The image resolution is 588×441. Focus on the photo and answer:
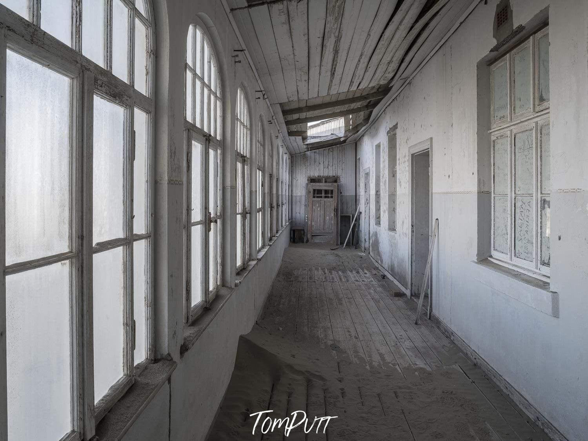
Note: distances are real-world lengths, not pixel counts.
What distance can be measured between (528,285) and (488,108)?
172 centimetres

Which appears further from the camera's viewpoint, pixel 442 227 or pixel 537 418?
pixel 442 227

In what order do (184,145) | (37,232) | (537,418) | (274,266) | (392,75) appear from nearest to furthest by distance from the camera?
1. (37,232)
2. (184,145)
3. (537,418)
4. (392,75)
5. (274,266)

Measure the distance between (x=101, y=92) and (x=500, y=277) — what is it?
2.95m

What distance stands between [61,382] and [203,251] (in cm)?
155

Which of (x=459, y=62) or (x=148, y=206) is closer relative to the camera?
(x=148, y=206)

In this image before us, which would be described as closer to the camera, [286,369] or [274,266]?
[286,369]

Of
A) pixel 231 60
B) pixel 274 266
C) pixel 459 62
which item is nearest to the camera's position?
pixel 231 60

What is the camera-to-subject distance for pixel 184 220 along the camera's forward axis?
2.22 metres

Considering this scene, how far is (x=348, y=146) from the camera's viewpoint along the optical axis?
13.1 m

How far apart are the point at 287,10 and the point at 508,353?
3.19 metres

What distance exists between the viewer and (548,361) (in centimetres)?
249

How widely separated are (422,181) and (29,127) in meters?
5.45

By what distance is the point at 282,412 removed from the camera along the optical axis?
2734 mm

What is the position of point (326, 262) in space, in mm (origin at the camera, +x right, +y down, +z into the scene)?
(773, 1001, 9375)

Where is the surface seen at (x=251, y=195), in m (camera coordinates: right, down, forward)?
(-0.50, -0.29, 4.65)

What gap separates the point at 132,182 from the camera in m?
1.55

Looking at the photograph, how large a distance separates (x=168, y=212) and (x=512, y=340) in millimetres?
2640

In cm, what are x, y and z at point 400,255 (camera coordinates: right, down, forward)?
(178, 58, 659)

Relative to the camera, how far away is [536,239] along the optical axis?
9.26 ft

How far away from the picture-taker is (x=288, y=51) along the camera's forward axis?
13.5 ft

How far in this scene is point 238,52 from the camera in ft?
11.2

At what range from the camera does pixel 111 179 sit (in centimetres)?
142
